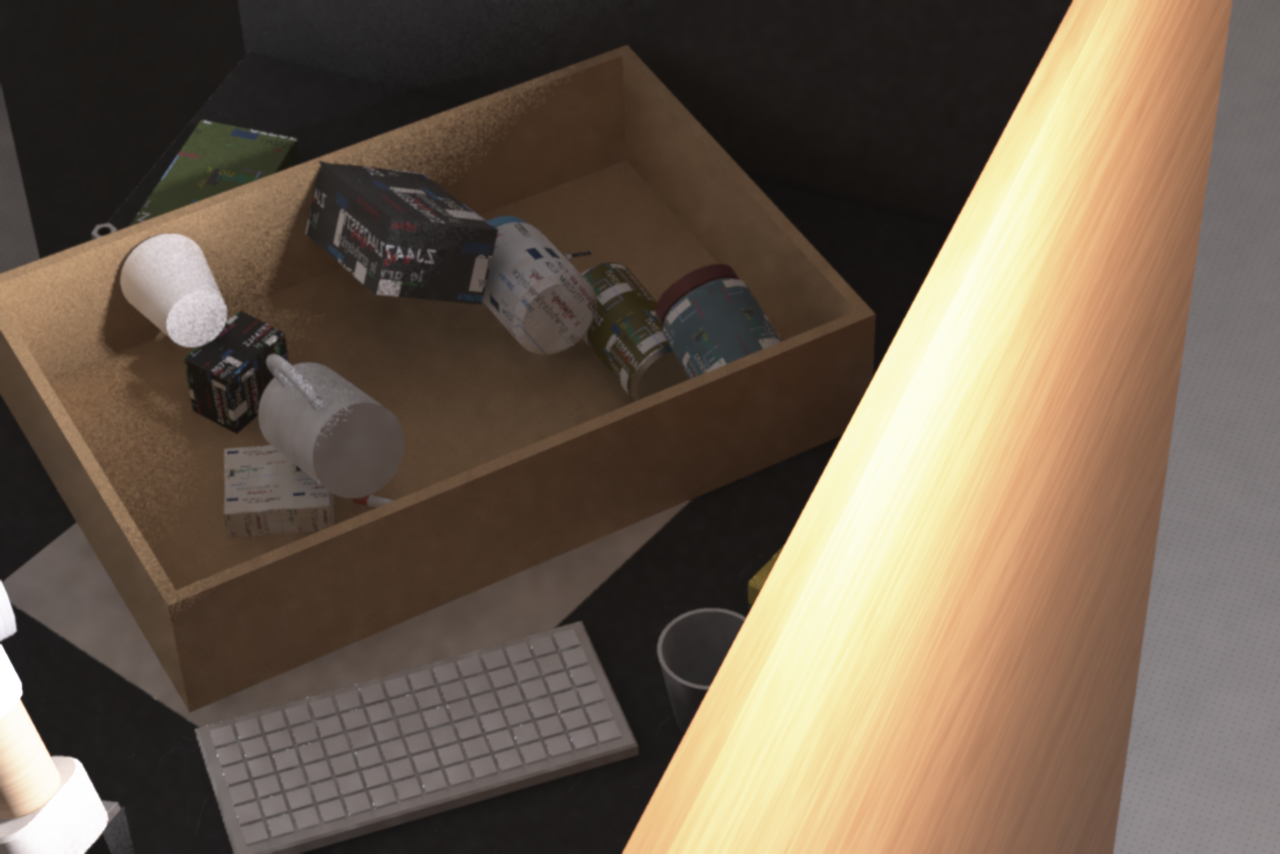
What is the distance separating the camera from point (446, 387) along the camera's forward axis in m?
2.49

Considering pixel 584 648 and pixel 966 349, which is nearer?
pixel 966 349

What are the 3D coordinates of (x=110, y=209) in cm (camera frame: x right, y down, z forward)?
(-64.9, -26.7, 370.0)

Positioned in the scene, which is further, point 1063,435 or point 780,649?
point 1063,435

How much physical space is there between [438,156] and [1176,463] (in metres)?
1.32

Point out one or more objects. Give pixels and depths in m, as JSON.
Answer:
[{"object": "jar", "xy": [537, 289], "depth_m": 2.408}, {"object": "box", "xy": [233, 371], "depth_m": 2.417}]

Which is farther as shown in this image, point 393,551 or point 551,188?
point 551,188

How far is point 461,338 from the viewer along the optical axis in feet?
8.29

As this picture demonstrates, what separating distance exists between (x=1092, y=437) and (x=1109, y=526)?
223 mm

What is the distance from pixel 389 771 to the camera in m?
2.19

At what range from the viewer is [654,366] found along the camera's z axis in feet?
7.94

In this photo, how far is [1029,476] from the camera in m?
2.07

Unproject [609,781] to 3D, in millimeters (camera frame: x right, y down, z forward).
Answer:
(-22, 258, 2197)

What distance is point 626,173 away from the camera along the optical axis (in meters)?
2.67

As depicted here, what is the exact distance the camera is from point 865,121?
8.499 feet

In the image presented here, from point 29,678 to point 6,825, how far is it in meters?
0.58

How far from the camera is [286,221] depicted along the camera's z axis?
2529mm

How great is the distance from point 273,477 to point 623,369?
294 millimetres
